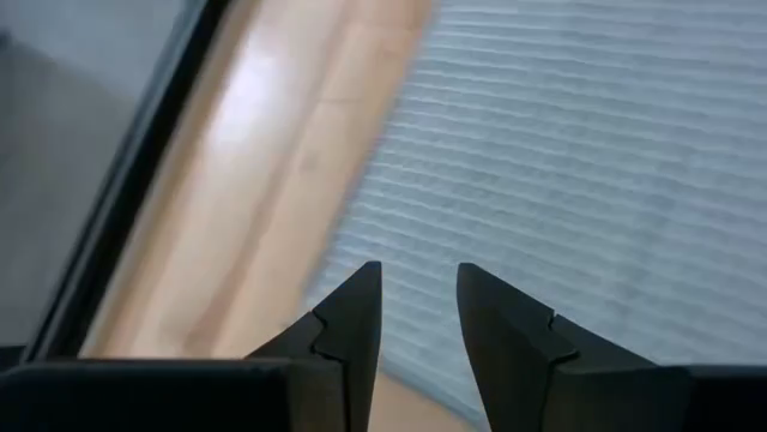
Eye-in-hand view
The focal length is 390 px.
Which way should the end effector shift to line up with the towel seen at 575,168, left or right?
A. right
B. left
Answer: A
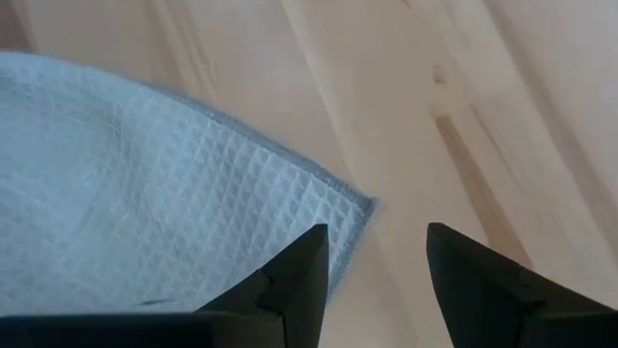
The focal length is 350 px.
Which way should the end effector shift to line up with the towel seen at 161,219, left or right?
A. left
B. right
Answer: A
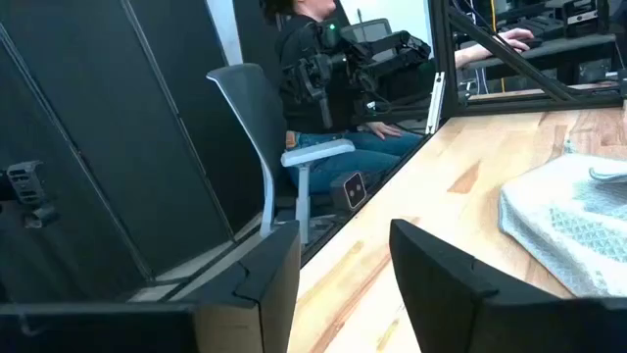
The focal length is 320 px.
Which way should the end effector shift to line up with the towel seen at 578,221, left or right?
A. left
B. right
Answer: B
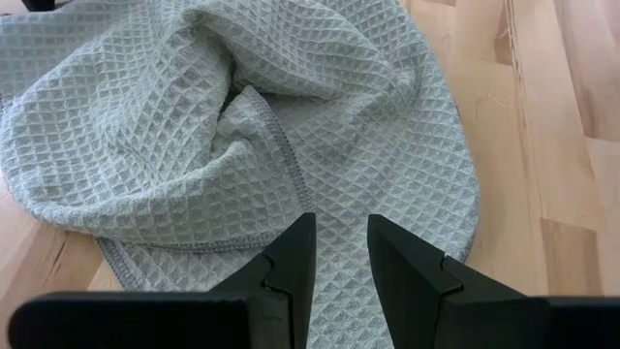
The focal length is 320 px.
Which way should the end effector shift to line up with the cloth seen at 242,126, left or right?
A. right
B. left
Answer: B
